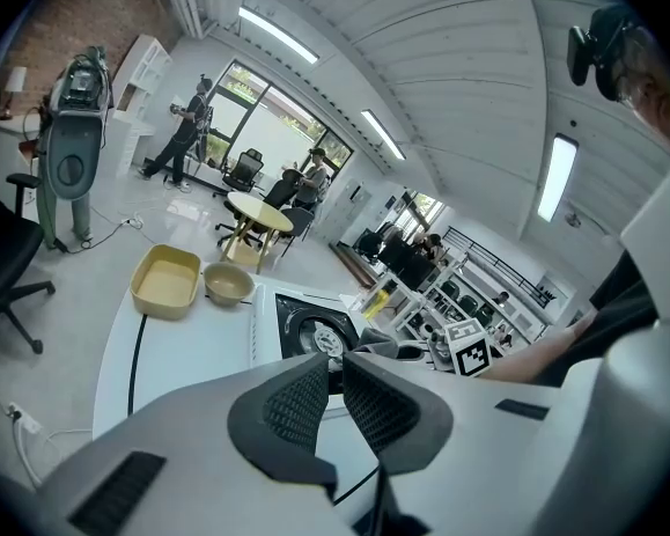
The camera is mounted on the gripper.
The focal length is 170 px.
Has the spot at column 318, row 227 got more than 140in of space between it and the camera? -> Yes.
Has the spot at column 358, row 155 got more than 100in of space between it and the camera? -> Yes.
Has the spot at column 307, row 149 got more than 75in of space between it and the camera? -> Yes.
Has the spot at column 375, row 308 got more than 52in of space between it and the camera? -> No.
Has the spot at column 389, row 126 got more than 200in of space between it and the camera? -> No.
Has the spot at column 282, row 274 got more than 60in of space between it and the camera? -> Yes.
